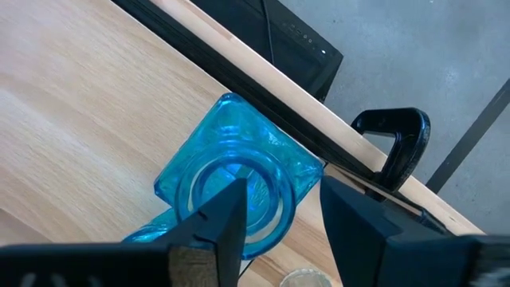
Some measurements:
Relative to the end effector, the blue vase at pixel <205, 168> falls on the left.
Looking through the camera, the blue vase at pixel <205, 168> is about 4.5 inches away.
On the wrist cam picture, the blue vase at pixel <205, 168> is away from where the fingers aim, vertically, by 0.2 inches up.
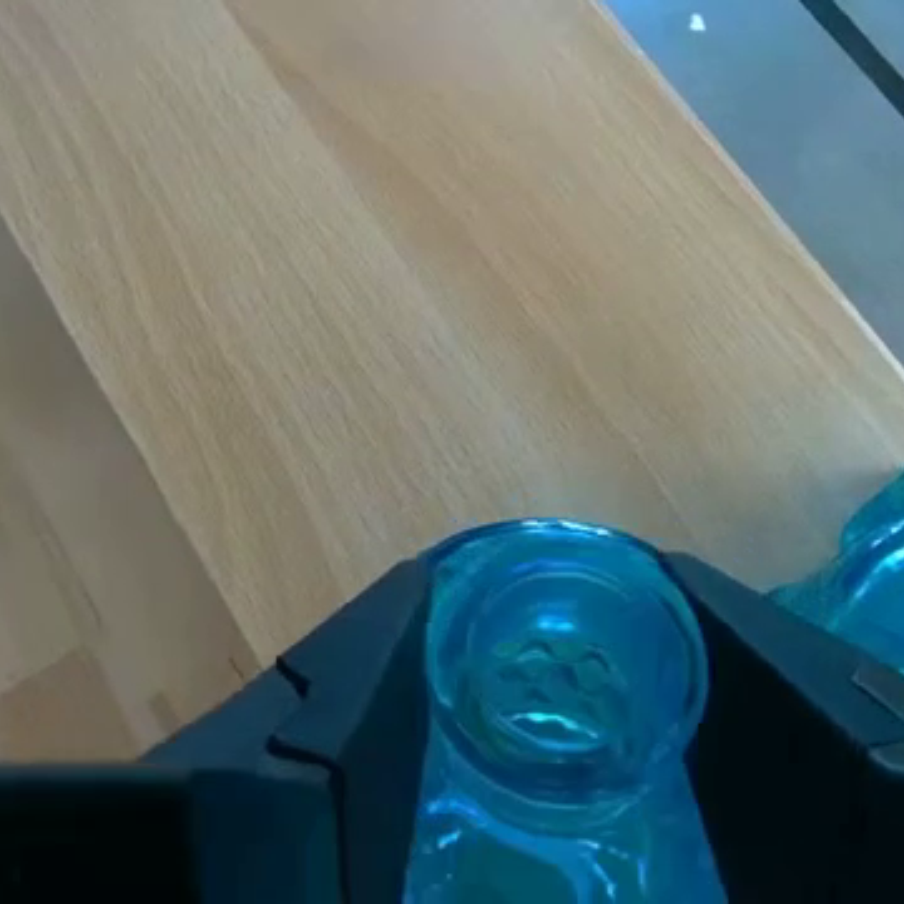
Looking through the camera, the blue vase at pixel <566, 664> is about 3.8 inches away.
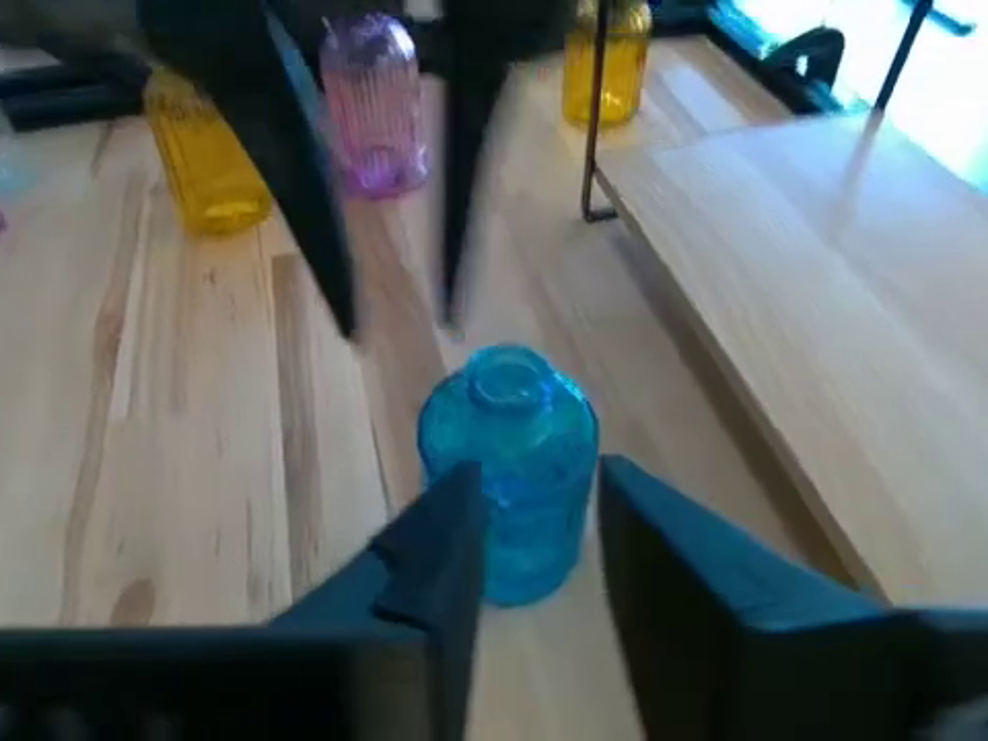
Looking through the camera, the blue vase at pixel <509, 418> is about 8.5 inches away.
